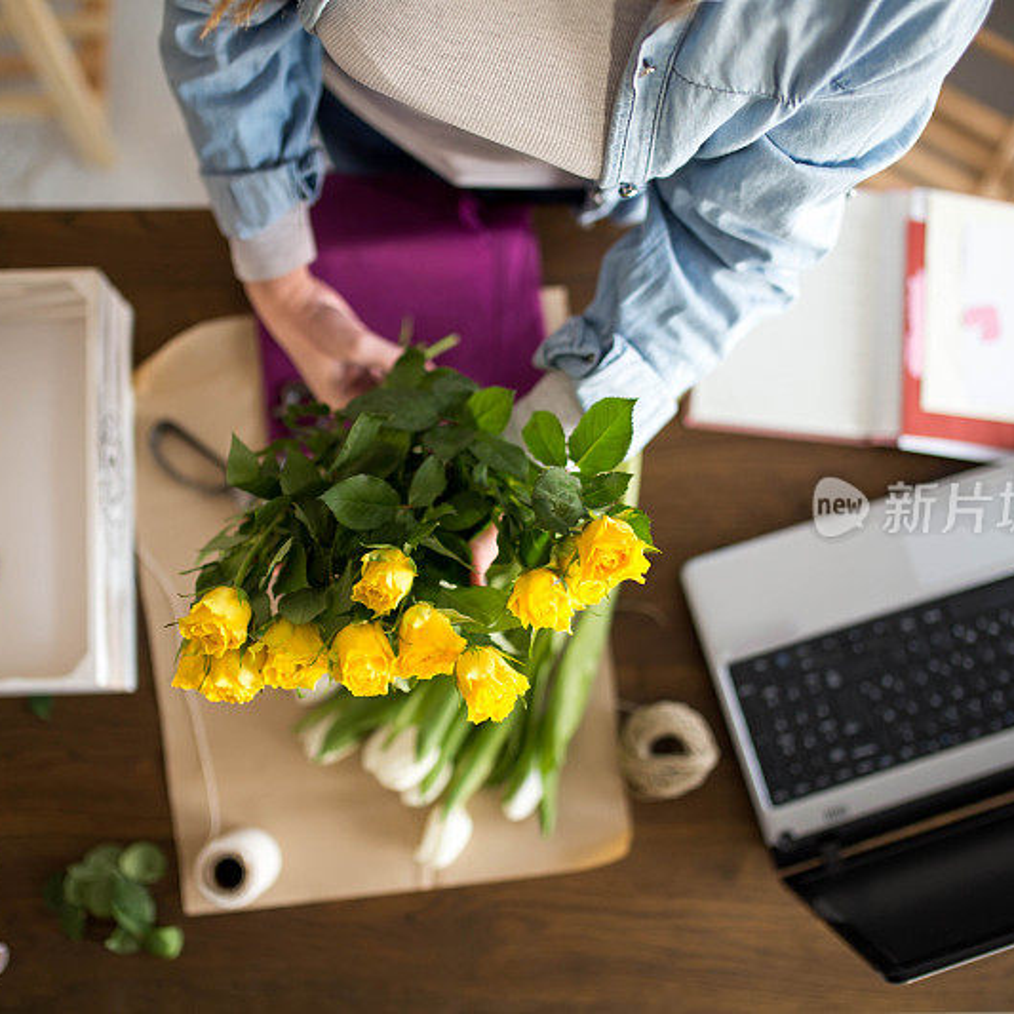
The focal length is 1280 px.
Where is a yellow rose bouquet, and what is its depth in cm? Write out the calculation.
Location: (413, 594)
Endpoints: (299, 727), (626, 400)
Size in the image = sqrt((626 - 299)^2 + (727 - 400)^2) = 462 px
True size ≈ 25.1 cm
Distance = focal length * true size / size in the image = 1280 * 25.1 / 462 = 69.5 cm
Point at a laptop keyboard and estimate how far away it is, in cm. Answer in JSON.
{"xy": [957, 668], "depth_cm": 97.9}
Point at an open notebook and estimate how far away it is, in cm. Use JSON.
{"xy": [923, 335], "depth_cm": 102.1}
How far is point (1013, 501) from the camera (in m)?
0.993
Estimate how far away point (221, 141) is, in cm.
86.2
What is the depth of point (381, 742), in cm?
96.8
